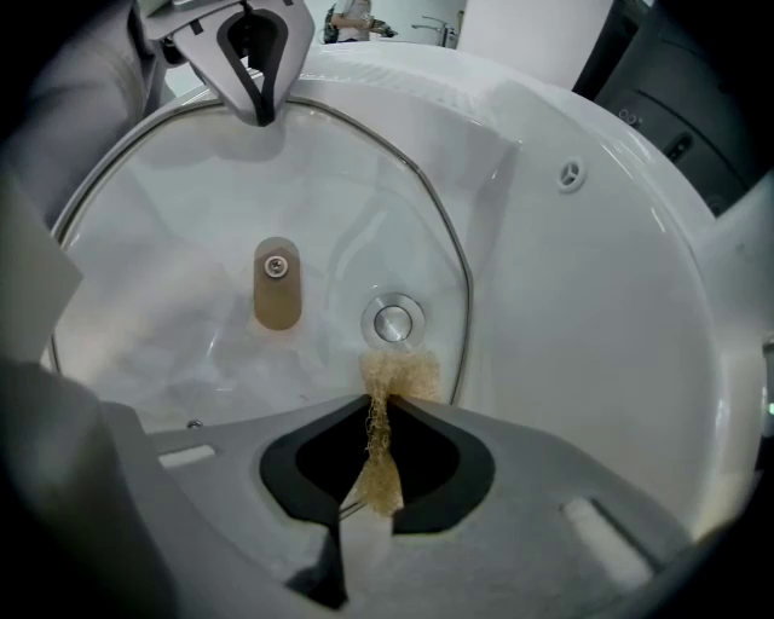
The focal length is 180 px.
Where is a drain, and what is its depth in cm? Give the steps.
Position in the image: (391, 320)
Edge pixels: (362, 320), (423, 320)
Apparent size = 423 - 362 = 61 px
Real size ≈ 5.7 cm
Depth = focal length * real size / apparent size = 180 * 5.7 / 61 = 16.8 cm
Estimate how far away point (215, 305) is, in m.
0.147
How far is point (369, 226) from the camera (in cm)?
18.6
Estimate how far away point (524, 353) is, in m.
0.091
